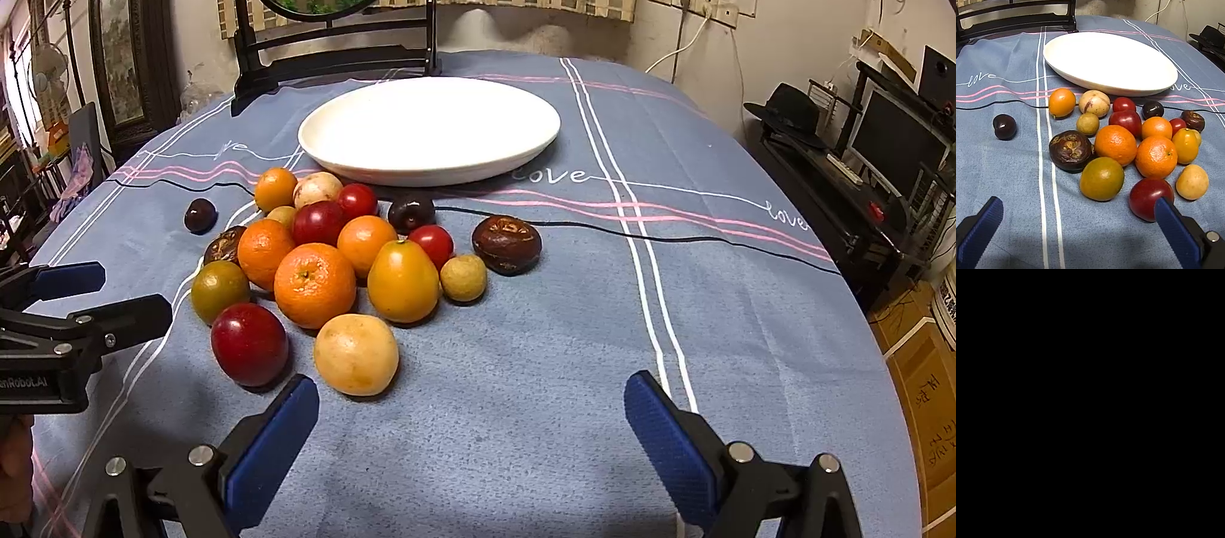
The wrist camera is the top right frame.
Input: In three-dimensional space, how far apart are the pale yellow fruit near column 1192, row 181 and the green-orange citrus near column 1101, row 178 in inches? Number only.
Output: 3.7
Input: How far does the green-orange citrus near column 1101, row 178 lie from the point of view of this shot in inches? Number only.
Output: 5.9
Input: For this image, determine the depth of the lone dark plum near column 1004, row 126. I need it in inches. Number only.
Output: 7.9
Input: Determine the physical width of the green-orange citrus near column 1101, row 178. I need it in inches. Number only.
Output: 1.4
